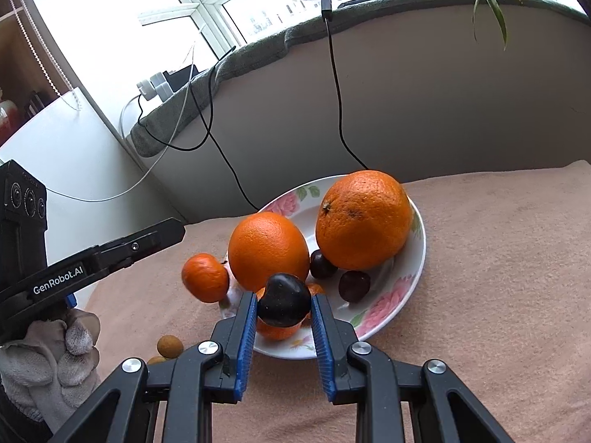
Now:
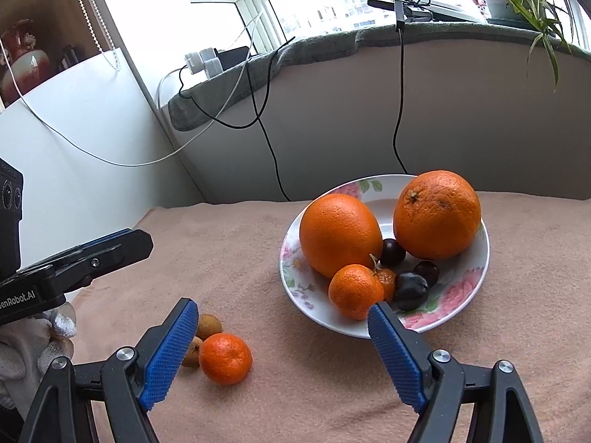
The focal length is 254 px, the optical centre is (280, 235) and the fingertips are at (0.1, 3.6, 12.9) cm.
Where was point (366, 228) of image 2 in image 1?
[281, 248]
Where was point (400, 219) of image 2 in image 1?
[318, 232]
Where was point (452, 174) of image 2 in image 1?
[374, 174]
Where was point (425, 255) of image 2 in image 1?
[348, 267]
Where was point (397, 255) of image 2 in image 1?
[324, 267]
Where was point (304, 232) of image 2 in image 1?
[229, 257]
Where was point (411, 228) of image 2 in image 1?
[325, 241]
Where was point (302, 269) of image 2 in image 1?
[239, 290]
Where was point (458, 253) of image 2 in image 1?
[384, 260]
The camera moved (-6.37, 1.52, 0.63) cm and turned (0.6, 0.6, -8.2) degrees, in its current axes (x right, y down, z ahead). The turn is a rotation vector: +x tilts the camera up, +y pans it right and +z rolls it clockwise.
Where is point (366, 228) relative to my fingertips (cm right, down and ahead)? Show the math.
Same point in image 1: (281, 248)
Lens distortion: small
Corrected for the turn = (281, 248) rotated by (-0.6, -0.6, 8.2) degrees = (276, 250)
Disparity in x = 276 - 366 = -90 px
Pixels from centre = 276 - 280 = -4 px
Depth = (focal length · move right - pixels from centre · move ahead) / disparity = (254 · (-6.37) - (-4) · 0.63) / (-90) = (-1617.98 - (-2.52)) / (-90) = -1615.46 / (-90) = 17.9 cm
Right of the camera ≈ 6.3 cm
Down from the camera ≈ -0.6 cm
From the fingertips = (right, down, depth) - fingertips = (6.3, -0.6, 17.9) - (0.1, 3.6, 12.9) = (6.2, -4.2, 5.0) cm
Is that point where the fingertips would close? no
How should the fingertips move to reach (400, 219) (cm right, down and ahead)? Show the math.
Same point in image 1: (318, 232)
Lens distortion: too large to triangulate
Estimated depth ≈ 17.1 cm
Right of the camera ≈ 8.8 cm
Down from the camera ≈ -1.2 cm
From the fingertips = (right, down, depth) - fingertips = (8.8, -1.2, 17.1) - (0.1, 3.6, 12.9) = (8.7, -4.8, 4.2) cm
Is that point where the fingertips would close? no
